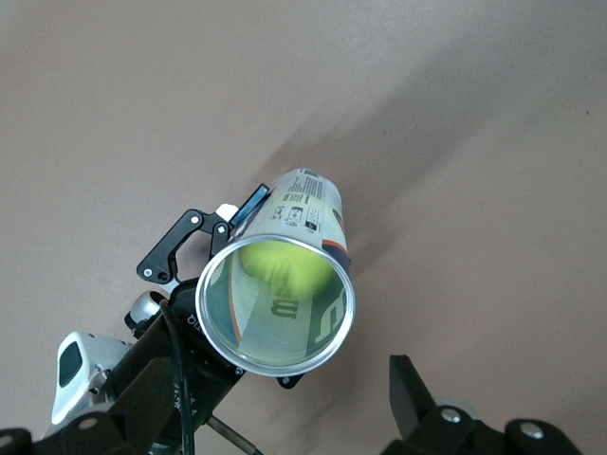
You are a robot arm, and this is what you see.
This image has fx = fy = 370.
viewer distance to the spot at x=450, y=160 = 13.6 inches
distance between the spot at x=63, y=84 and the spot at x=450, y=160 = 14.8 inches
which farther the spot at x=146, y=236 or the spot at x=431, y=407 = the spot at x=146, y=236
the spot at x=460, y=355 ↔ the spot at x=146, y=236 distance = 14.5 inches
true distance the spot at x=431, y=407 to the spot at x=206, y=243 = 12.1 inches
